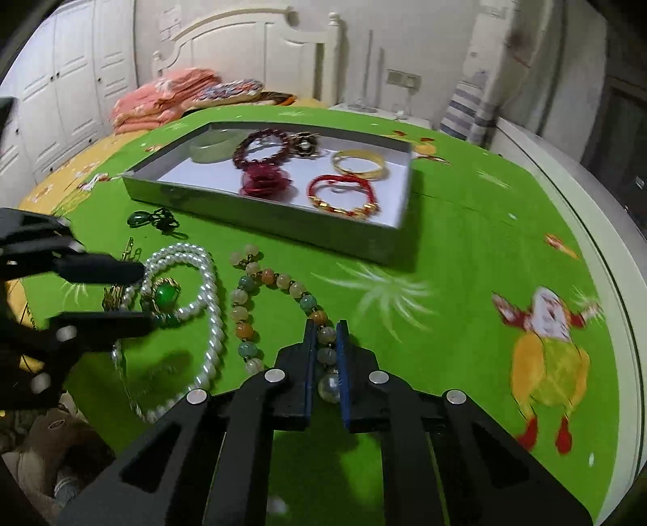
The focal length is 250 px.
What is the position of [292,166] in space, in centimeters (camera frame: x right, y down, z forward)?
(-3.5, -10.7, 25.0)

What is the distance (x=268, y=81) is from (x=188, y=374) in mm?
1599

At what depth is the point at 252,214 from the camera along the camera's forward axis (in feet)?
0.558

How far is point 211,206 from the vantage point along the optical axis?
17.9 cm

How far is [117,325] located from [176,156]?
27.0 cm

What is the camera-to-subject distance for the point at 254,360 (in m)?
0.117

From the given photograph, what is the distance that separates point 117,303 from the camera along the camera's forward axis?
128 millimetres

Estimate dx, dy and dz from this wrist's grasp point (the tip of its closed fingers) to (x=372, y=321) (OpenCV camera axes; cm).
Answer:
(2.6, -0.6, 0.9)

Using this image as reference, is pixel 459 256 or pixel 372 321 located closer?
pixel 372 321

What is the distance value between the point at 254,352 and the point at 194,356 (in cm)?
3.5

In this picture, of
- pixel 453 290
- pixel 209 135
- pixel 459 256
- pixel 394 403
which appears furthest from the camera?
pixel 209 135

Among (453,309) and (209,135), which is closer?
(453,309)

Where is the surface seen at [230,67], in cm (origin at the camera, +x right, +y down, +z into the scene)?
(-61.1, -128.1, 113.0)

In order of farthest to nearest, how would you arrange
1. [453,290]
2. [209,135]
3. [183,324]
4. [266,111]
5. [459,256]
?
[266,111]
[209,135]
[459,256]
[453,290]
[183,324]

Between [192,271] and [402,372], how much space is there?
0.147 metres

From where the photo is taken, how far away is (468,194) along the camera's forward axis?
9.60 inches

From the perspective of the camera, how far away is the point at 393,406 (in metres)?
0.064

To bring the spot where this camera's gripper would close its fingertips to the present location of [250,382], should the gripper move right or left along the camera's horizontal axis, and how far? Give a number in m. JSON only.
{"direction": "left", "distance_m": 0.026}

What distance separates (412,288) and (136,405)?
0.182 m

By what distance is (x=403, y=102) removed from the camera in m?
1.067

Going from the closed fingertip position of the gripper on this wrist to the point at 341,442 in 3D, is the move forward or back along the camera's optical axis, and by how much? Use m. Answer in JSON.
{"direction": "back", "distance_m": 0.035}

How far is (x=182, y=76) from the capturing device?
947 mm

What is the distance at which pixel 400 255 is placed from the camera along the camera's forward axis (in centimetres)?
17.4

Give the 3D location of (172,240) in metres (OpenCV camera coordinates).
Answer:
(-0.125, -0.022, 0.175)

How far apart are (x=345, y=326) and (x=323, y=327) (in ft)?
0.063

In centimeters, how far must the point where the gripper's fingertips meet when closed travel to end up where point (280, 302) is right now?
3.5
